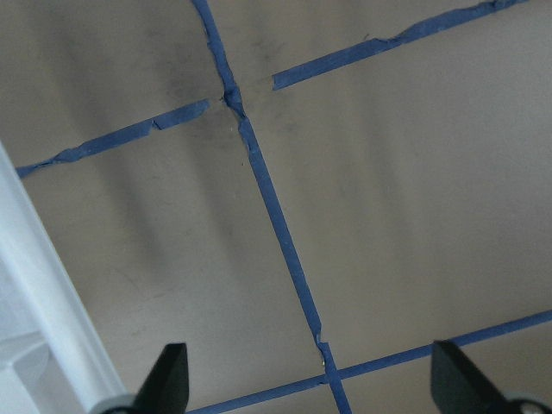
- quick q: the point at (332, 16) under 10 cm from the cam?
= No
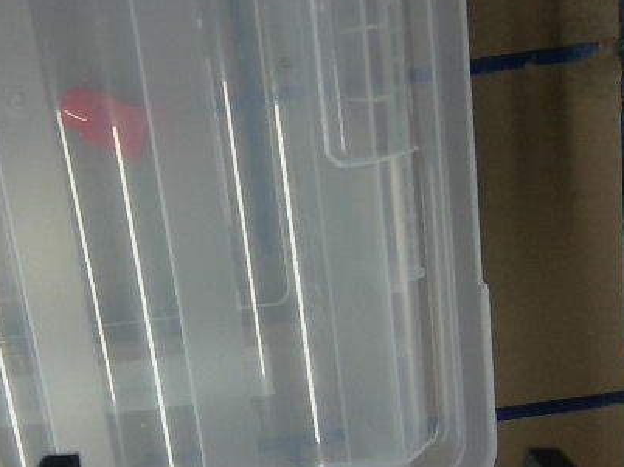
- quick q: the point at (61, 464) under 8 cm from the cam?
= No
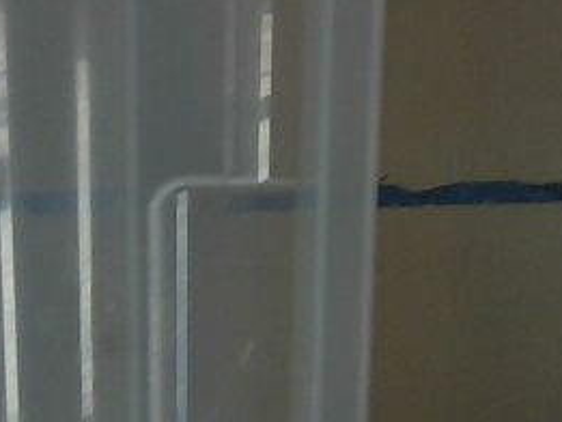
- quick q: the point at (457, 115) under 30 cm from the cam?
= No
